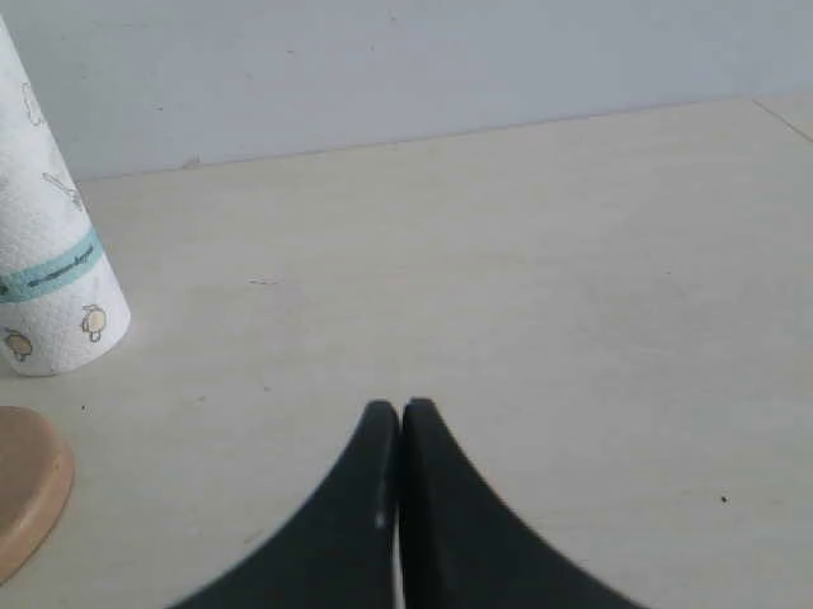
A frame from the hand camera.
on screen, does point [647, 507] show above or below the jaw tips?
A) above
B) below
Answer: B) below
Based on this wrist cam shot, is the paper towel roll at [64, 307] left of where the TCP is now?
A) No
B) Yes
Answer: B) Yes
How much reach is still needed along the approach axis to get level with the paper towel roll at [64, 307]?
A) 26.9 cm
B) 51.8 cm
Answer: A) 26.9 cm
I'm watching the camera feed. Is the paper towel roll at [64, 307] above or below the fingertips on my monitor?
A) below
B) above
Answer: B) above
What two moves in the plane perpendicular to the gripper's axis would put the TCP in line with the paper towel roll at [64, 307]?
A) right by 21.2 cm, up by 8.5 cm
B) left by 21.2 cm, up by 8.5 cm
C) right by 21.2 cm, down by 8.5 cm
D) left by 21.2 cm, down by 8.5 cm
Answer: D) left by 21.2 cm, down by 8.5 cm
